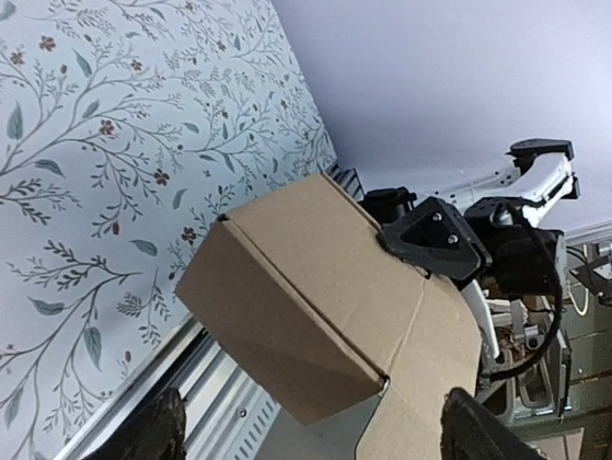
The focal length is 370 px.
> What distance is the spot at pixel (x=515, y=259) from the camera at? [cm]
Around 29.4 cm.
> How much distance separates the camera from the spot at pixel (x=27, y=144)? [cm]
Around 22.1 cm.
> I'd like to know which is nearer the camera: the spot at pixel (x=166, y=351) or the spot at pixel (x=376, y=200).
The spot at pixel (x=166, y=351).
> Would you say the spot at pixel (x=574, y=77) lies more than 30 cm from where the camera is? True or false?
True.
